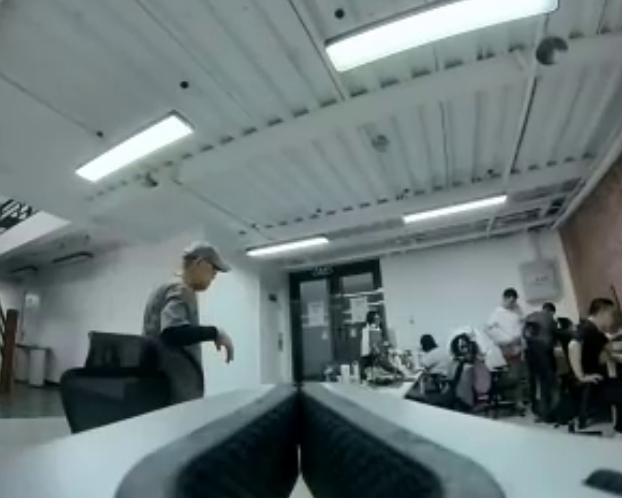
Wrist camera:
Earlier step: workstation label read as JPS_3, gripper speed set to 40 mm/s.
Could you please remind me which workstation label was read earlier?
JPS_3
Measure how far pixel x=344, y=13 and pixel x=301, y=284 are from each other. I need it in cm. Answer in JSON.
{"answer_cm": 432}
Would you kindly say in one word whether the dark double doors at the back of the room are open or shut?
Shut
How far back from the lens is pixel x=344, y=13? I need it in cm. Answer in JSON.
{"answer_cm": 155}
the cap @ x=204, y=254 further than 70 cm from cam
Answer in JSON.
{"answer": true}
Using depth, how far is the cap @ x=204, y=254 from pixel x=571, y=308? I need it in cm. Answer in JSON.
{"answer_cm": 523}
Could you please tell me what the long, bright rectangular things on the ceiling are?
They are ceiling light fixtures.
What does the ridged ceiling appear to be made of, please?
Corrugated metal
